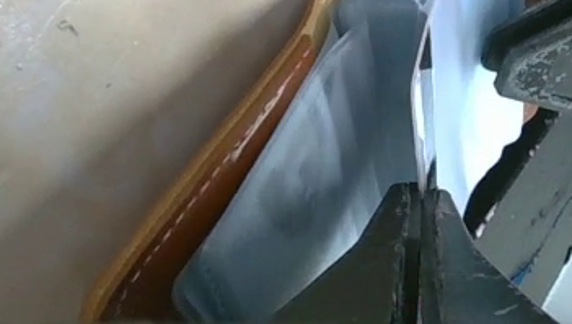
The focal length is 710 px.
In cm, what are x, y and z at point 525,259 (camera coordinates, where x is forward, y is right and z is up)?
(30.6, 10.7, -4.4)

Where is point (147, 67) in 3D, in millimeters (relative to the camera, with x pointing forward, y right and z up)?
(111, -20, 14)

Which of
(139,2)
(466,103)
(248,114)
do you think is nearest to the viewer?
(139,2)

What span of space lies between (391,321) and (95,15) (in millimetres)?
57

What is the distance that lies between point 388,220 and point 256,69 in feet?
0.12

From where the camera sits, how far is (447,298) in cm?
8.5

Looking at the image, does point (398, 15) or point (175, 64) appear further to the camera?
point (398, 15)

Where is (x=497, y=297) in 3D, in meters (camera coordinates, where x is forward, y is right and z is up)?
(0.085, 0.026, -0.017)

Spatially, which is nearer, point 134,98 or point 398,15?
point 134,98

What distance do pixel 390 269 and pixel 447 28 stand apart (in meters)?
0.08

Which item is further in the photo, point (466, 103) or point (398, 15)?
point (466, 103)

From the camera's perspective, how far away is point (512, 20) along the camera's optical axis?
17.8 cm

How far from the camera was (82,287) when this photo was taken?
116 millimetres

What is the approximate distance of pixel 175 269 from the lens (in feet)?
0.41

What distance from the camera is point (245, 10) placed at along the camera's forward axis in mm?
123

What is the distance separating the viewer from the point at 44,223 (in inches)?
4.21

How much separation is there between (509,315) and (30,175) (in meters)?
0.07

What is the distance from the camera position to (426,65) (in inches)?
5.85

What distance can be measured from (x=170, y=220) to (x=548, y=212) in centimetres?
23.9

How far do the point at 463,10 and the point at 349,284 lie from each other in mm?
100

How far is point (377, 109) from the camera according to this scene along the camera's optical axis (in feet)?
0.49

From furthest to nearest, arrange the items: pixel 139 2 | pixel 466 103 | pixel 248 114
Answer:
pixel 466 103
pixel 248 114
pixel 139 2

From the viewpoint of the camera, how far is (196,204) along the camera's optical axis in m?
0.12
